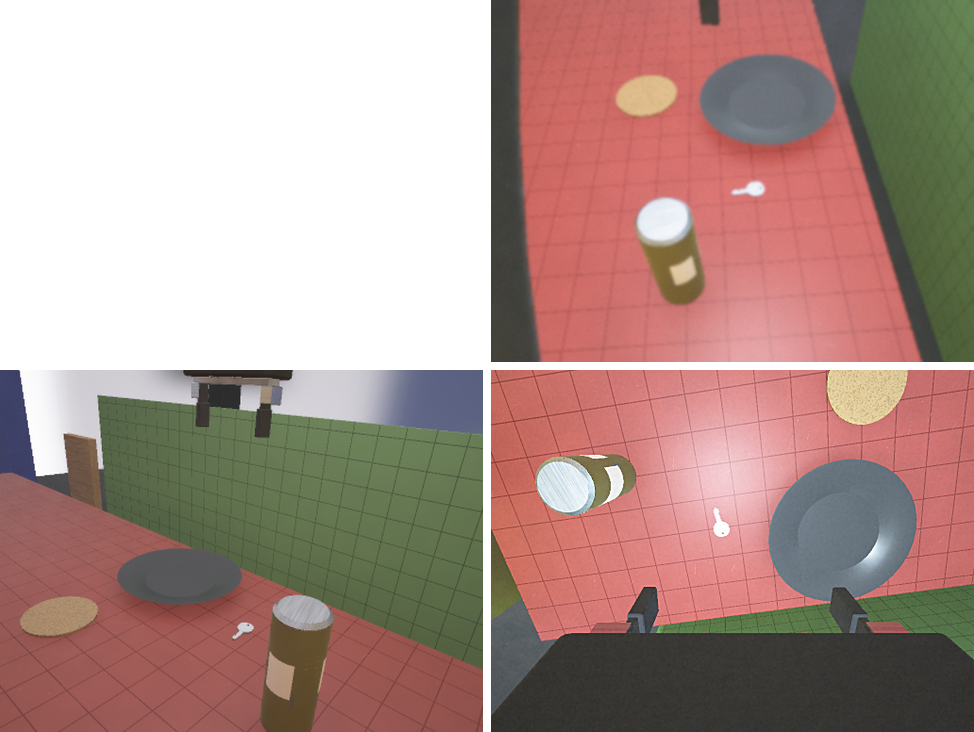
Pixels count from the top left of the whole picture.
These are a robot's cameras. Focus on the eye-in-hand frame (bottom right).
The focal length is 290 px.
- the coaster located at [864, 393] camera depth (cm): 35
- the key located at [720, 524] depth value (cm): 40
- less depth (pixel [615, 517] vs pixel [831, 670]): pixel [831, 670]
- closer: the can located at [583, 481] or the plate located at [842, 529]: can
- depth reading for pixel [849, 446] (cm): 37
